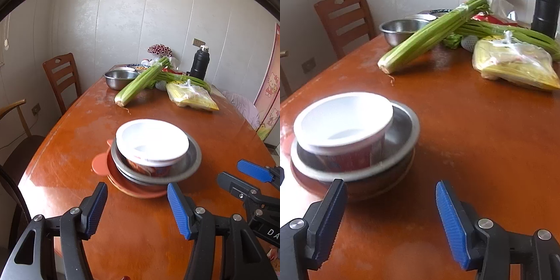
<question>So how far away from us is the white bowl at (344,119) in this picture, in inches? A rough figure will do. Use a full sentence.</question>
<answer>The white bowl at (344,119) appears at a camera distance of 9 inches.</answer>
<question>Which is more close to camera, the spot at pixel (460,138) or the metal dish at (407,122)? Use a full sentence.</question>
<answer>Comparing the spot at pixel (460,138) with the metal dish at (407,122), the nearer to the camera is the metal dish at (407,122).</answer>
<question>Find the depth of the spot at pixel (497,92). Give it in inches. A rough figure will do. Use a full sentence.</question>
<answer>Seen from the camera, the spot at pixel (497,92) lies at a depth of 16 inches.</answer>
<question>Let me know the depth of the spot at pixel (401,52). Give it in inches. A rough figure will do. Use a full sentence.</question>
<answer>The spot at pixel (401,52) appears at a camera distance of 16 inches.</answer>
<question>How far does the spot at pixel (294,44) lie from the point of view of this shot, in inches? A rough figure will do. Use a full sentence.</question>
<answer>Seen from the camera, the spot at pixel (294,44) lies at a depth of 38 inches.</answer>
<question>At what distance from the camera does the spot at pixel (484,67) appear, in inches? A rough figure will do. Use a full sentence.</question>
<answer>The spot at pixel (484,67) appears at a camera distance of 16 inches.</answer>
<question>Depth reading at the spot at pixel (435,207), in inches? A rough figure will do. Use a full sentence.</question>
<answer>The camera is separated from the spot at pixel (435,207) by 9 inches.</answer>
